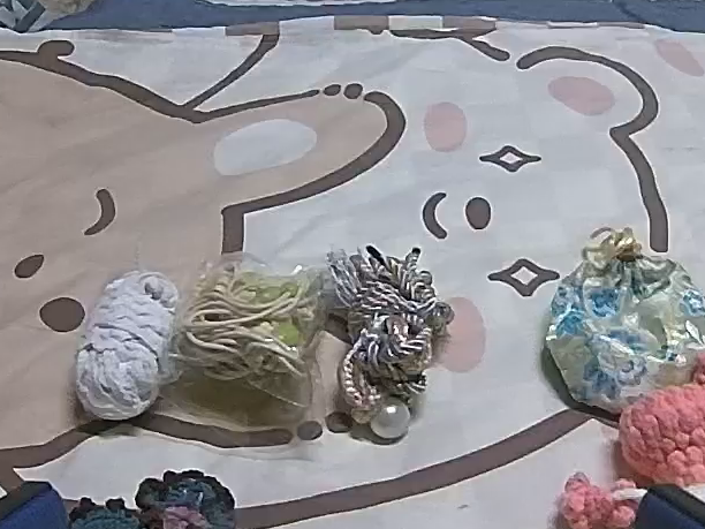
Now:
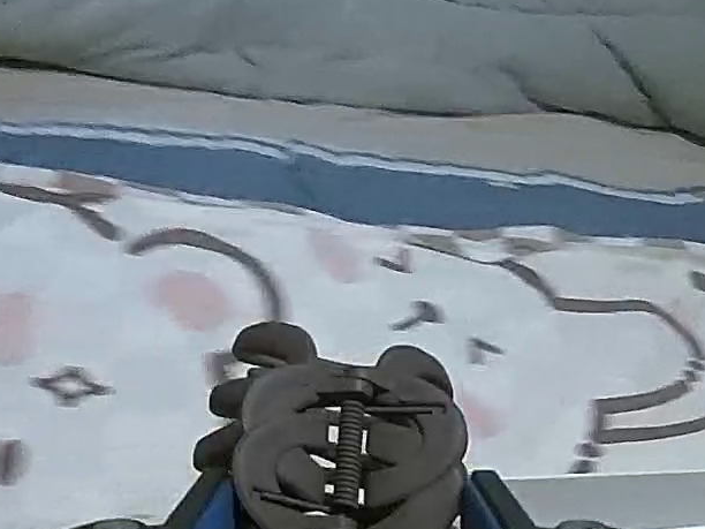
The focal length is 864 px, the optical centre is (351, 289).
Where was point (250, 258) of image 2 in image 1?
[616, 63]
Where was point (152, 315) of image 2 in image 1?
[555, 108]
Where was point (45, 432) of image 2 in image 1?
[500, 191]
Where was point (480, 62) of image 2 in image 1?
out of view
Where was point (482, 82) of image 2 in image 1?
out of view
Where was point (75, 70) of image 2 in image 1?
out of view
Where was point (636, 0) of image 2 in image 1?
out of view
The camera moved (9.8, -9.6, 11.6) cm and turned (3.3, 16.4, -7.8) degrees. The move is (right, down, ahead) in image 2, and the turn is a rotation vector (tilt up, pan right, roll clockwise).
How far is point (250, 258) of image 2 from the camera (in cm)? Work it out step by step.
Match in image 1: (616, 63)
Lens distortion: too large to triangulate
Depth by eye ≈ 53.0 cm
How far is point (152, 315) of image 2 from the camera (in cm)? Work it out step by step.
Match in image 1: (555, 108)
Lens distortion: too large to triangulate
Depth by eye ≈ 47.4 cm
